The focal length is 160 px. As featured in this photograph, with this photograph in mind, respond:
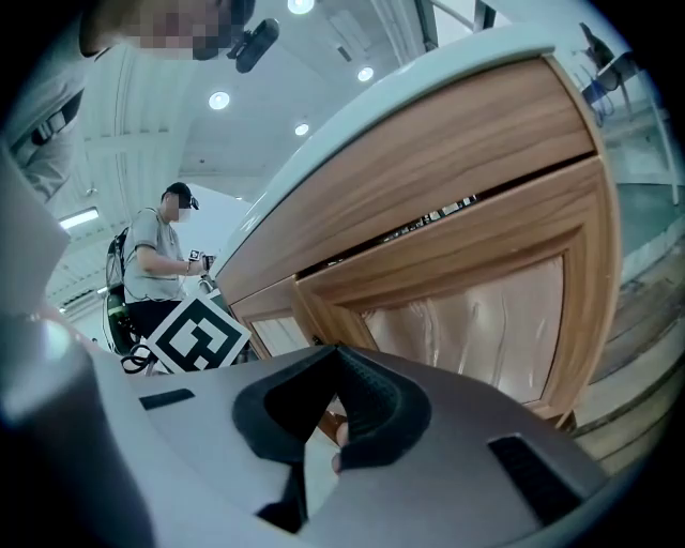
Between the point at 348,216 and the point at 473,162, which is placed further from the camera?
the point at 348,216

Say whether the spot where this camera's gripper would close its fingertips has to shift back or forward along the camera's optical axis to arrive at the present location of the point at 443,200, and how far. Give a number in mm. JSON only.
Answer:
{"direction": "back", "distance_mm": 22}

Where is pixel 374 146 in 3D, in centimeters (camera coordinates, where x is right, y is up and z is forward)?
(2.2, 8.1, 9.1)

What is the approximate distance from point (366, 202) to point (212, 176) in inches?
304.49

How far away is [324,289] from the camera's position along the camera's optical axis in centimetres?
15.1

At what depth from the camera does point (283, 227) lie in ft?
0.512

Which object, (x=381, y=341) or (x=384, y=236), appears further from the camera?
(x=381, y=341)

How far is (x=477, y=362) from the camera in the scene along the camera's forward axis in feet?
0.345

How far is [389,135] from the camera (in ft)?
0.275

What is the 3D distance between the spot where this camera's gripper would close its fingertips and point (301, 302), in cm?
8.0

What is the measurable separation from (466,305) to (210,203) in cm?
481.0

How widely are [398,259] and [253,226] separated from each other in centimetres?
16.9

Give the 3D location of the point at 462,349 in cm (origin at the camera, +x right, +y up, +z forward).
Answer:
(10.4, -7.0, 11.0)

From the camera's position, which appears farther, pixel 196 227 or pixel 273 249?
pixel 196 227

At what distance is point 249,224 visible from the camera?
18.1 cm

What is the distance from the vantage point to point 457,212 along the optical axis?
8.2 centimetres

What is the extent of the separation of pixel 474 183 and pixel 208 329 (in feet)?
0.712

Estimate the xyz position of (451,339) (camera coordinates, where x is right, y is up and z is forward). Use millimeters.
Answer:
(92, -60, 113)

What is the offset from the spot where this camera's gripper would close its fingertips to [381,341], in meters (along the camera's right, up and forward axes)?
(0.047, -0.020, 0.042)

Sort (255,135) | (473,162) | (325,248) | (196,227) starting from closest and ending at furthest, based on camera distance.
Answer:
(473,162) < (325,248) < (196,227) < (255,135)

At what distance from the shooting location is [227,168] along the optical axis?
492.4 centimetres

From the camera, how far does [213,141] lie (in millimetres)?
3605

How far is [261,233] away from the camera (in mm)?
176

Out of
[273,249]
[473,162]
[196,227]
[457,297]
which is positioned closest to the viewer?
[473,162]

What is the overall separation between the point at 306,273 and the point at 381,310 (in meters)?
0.082

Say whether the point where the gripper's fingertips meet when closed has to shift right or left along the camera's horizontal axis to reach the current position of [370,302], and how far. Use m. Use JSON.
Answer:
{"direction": "right", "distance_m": 0.033}

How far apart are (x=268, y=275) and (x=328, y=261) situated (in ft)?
0.327
